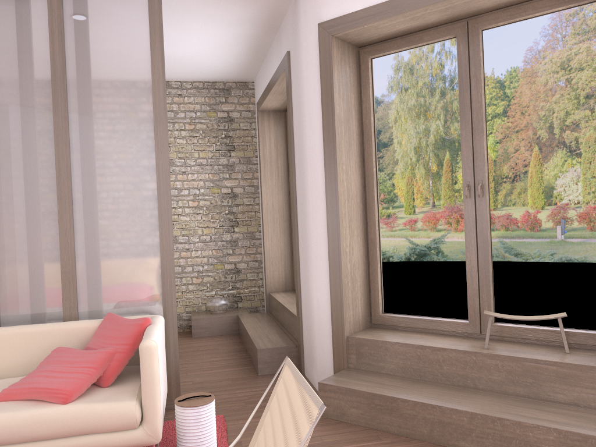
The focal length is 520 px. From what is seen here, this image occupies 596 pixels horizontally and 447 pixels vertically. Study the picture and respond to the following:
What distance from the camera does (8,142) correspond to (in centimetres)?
371

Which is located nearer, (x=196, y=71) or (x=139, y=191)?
(x=139, y=191)

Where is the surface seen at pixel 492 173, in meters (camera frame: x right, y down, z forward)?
(1.35, -0.35, 3.59)

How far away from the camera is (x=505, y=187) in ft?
11.6

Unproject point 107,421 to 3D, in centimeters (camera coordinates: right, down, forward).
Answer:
(-103, 107, 279)

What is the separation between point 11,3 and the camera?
3.72 metres

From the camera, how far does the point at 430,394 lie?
3261mm

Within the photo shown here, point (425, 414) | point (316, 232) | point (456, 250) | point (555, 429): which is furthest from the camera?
point (316, 232)

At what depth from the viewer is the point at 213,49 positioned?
218 inches

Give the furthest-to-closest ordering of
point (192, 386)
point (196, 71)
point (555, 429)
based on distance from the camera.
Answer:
point (196, 71) → point (192, 386) → point (555, 429)

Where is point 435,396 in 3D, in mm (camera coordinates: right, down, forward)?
(860, 1082, 3237)

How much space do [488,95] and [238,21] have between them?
243cm

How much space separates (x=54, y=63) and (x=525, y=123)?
3.32 m

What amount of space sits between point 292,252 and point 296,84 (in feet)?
8.73

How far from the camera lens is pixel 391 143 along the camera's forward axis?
4050 millimetres

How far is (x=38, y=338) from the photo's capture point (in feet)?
11.4

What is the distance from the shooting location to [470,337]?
12.1 feet

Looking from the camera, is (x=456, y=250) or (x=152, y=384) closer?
(x=152, y=384)

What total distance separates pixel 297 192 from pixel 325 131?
2.54 feet

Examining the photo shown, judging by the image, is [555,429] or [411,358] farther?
[411,358]

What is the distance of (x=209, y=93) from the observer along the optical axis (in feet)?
22.2

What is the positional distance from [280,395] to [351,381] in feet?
4.94

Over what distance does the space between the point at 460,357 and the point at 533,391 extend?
1.53ft
